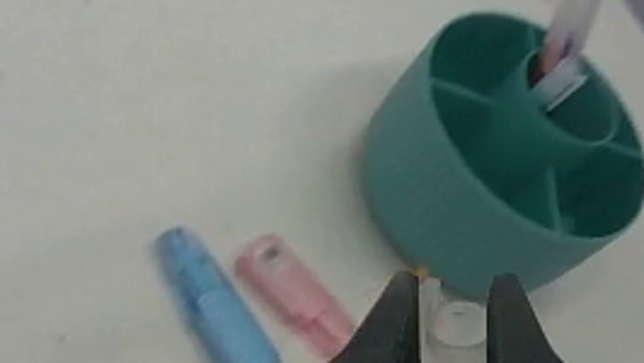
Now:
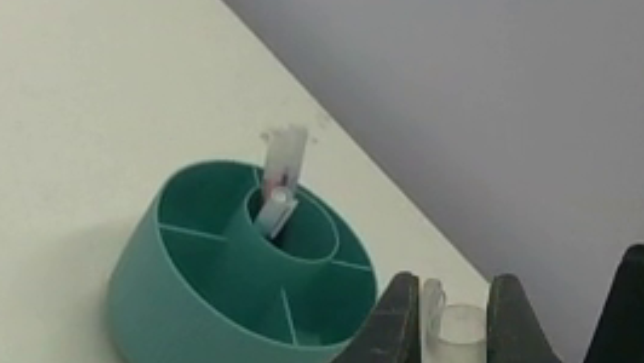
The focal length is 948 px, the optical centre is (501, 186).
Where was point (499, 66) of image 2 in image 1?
out of view
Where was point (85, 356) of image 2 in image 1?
[338, 205]
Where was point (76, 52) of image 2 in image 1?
out of view
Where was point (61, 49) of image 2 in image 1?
out of view
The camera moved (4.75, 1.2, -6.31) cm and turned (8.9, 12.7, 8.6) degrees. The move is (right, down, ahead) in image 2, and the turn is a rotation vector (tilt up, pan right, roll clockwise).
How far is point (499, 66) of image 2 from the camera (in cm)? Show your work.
Match in image 1: out of view, so can't triangulate
Depth by eye ≈ 87.9 cm
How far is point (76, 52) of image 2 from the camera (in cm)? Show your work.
Match in image 1: out of view, so can't triangulate
Depth by eye ≈ 74.1 cm
